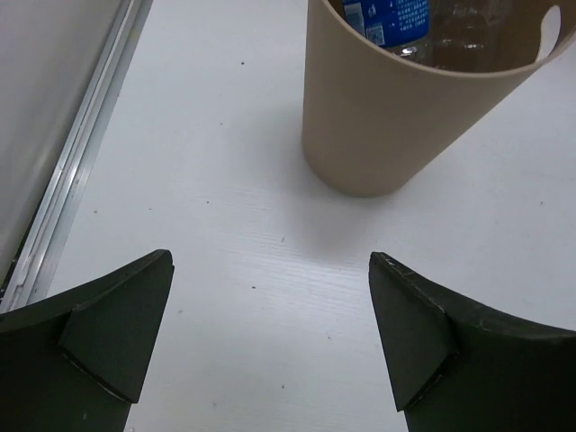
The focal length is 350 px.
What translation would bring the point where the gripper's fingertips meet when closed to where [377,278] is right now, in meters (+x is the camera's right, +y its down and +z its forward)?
(0.043, 0.006, -0.013)

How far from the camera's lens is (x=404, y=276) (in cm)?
11.1

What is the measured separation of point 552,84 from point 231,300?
543 millimetres

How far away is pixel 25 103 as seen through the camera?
0.430 m

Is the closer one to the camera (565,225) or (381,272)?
(381,272)

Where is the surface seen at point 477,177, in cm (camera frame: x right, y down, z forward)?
(25.7, -5.5, 45.9)

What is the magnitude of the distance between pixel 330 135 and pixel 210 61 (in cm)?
26.8

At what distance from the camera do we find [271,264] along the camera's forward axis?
0.417 m

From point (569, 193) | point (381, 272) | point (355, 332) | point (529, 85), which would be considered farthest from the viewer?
point (529, 85)

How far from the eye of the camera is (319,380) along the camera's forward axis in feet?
1.253

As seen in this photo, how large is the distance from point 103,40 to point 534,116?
64.5 cm

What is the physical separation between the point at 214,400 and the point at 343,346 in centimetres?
15.0

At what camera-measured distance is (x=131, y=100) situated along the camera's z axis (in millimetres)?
478

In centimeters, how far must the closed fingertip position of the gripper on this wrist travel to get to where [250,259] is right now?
27.2

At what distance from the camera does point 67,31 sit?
47.6 cm

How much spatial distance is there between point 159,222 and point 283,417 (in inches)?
10.23

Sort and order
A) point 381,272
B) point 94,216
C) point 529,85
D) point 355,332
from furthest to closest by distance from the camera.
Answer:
point 529,85, point 94,216, point 355,332, point 381,272

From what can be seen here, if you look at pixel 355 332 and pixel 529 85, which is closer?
pixel 355 332

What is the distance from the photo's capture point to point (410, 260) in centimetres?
42.4

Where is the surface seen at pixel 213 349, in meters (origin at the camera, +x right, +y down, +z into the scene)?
(-0.074, 0.143, 0.388)

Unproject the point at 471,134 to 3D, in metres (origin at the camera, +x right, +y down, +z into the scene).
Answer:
(0.259, -0.116, 0.477)

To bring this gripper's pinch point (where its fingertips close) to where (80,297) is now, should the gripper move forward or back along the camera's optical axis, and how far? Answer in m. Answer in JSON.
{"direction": "back", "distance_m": 0.057}

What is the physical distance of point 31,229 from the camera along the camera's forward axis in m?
0.448

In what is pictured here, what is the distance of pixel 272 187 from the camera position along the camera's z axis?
17.55 inches

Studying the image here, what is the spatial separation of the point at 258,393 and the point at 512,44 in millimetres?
401

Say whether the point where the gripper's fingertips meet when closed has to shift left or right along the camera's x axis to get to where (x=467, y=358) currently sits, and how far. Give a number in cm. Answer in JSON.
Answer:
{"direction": "right", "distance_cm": 4.2}

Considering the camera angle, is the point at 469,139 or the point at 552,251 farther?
the point at 469,139
